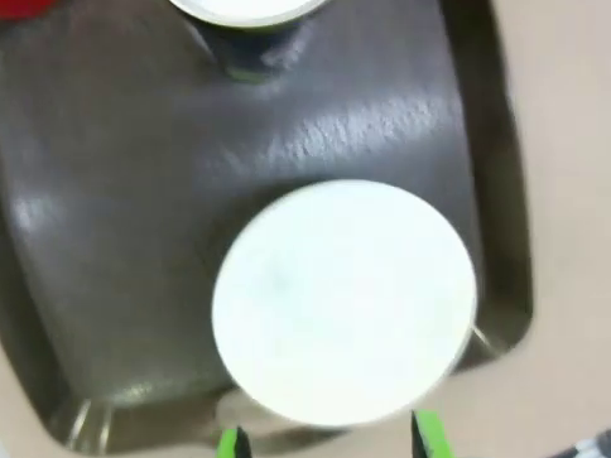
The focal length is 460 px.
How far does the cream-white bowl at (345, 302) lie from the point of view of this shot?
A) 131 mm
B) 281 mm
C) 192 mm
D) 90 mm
C)
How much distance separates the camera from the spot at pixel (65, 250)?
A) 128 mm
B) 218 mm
B)
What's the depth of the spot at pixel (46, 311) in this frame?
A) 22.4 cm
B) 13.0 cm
A)
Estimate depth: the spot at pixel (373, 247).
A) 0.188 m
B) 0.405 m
A)
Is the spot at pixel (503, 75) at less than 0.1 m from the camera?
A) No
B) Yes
A)
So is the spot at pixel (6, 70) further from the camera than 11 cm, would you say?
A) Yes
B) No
A)
